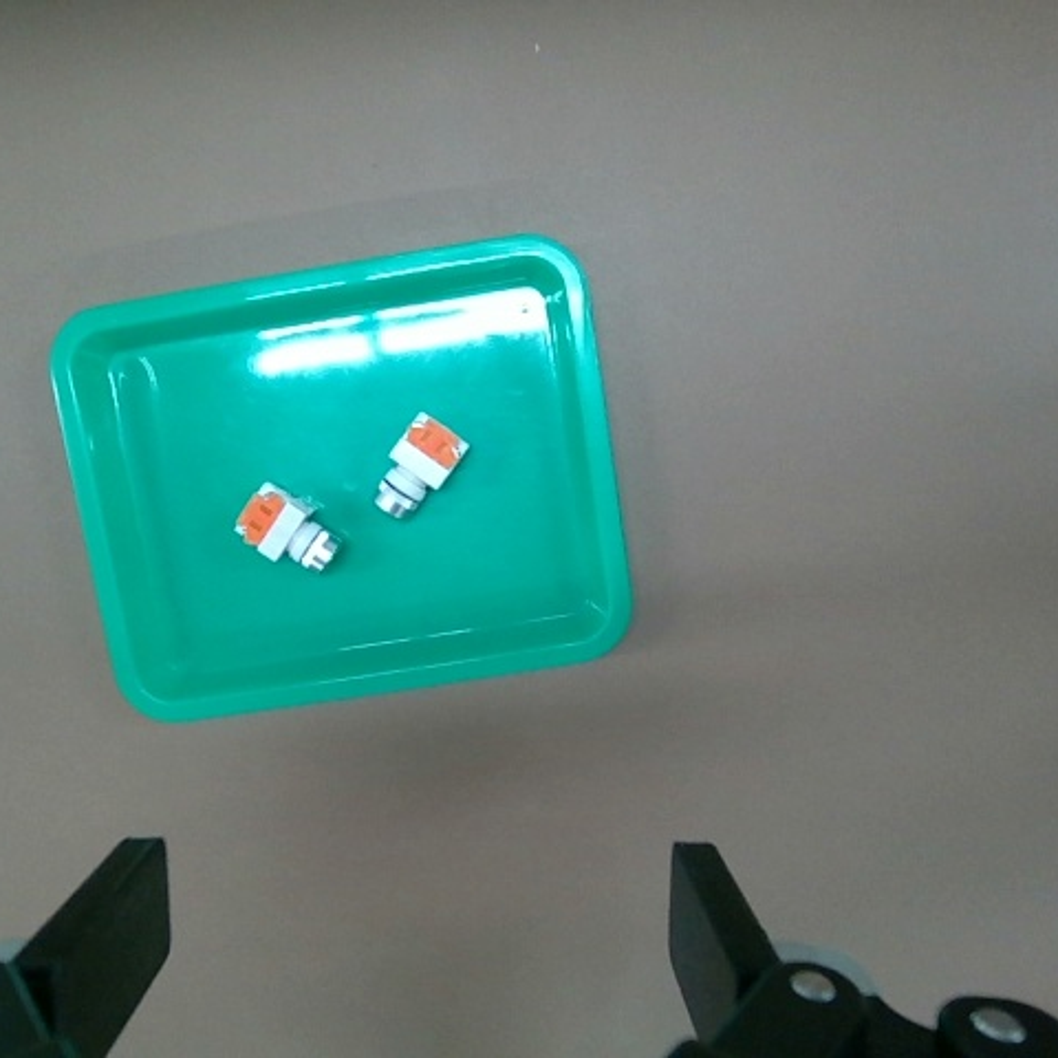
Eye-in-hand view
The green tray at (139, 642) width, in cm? The width across the green tray at (139, 642) works out to 33.0cm.
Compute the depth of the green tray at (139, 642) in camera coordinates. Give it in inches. The camera sees the green tray at (139, 642) at a depth of 21.5in.
